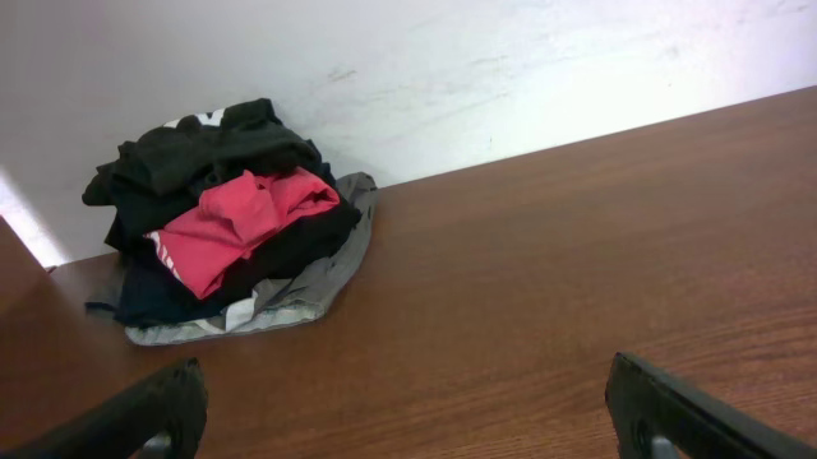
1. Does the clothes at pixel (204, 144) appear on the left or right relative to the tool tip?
left
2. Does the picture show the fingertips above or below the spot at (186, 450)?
above
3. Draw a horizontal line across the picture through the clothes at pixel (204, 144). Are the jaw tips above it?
no
